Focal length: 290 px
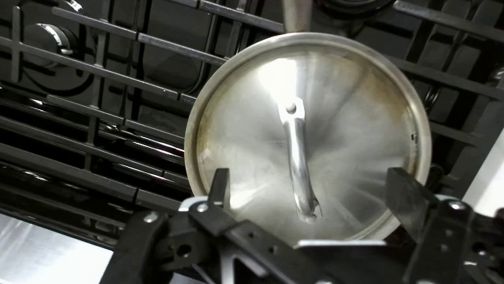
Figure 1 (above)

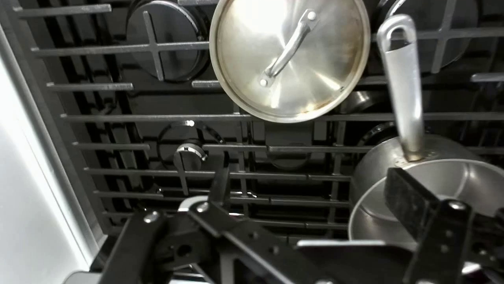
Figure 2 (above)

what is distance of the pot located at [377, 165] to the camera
34.2cm from the camera.
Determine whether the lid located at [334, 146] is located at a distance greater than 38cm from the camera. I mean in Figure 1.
No.
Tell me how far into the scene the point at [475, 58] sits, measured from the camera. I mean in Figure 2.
It's about 35.8cm away.
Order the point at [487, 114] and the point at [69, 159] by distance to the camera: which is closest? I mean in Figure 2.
Should be the point at [487, 114].
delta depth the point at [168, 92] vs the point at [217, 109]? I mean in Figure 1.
Roughly 9.9cm farther from the camera.
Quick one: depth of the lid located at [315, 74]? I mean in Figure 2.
Close to 37.0cm.
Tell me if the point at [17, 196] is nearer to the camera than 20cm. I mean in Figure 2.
No.
